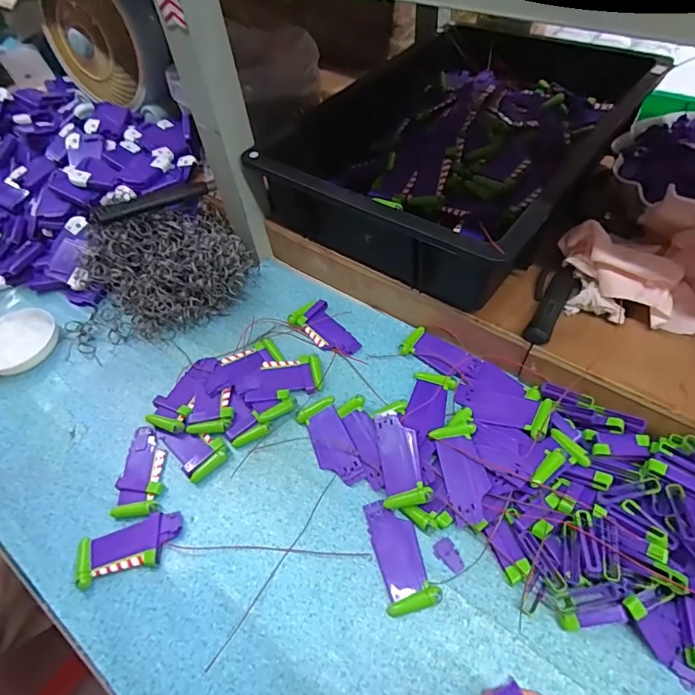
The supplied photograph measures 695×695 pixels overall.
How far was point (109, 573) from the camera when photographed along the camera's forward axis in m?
0.386

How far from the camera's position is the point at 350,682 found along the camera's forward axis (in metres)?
0.333

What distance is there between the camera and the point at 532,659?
13.07 inches

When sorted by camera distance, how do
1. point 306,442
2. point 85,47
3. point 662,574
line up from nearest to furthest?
point 662,574
point 306,442
point 85,47

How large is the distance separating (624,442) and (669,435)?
0.115 feet

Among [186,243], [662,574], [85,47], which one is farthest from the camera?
[85,47]

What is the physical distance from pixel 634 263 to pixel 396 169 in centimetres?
28.6

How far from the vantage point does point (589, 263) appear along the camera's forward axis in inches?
16.83

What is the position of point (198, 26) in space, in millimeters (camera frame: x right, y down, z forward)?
(-130, -278, 392)

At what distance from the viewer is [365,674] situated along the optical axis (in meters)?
0.335

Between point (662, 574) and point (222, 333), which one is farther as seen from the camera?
point (222, 333)

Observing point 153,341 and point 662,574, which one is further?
point 153,341

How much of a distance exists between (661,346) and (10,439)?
65.6 centimetres

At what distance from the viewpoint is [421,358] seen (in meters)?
0.491

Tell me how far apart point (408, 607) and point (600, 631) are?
0.142 m

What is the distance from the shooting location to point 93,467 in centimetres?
45.2

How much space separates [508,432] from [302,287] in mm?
302

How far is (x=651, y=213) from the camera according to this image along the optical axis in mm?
447

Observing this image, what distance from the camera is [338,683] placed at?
0.333 meters

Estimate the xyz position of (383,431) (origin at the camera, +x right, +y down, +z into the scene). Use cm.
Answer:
(3.4, 7.9, 42.7)

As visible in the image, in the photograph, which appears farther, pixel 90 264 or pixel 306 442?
pixel 90 264

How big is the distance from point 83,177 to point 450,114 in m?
0.494

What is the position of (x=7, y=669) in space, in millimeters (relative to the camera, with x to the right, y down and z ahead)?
(-664, 629, 885)
